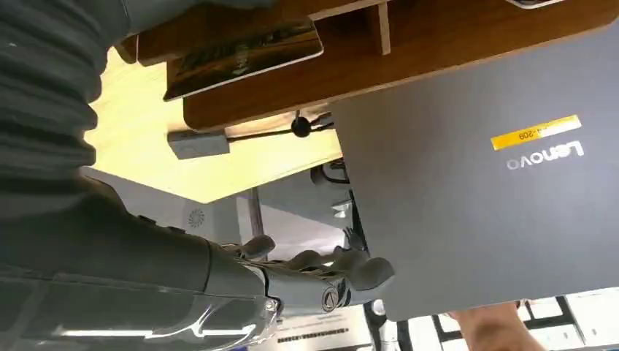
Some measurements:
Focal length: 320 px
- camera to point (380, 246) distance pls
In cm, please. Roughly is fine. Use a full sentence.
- The distance between the lens and point (380, 246) is 32 cm.
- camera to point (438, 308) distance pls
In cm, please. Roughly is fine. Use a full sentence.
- The distance between the lens and point (438, 308) is 30 cm.
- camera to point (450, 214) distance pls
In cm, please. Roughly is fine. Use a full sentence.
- The distance between the lens and point (450, 214) is 31 cm.
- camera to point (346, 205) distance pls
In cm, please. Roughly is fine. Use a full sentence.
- The distance between the lens and point (346, 205) is 355 cm.
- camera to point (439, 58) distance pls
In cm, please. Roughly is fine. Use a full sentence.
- The distance between the lens and point (439, 58) is 13 cm.
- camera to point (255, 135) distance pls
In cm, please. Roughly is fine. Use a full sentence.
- The distance between the lens and point (255, 135) is 42 cm.
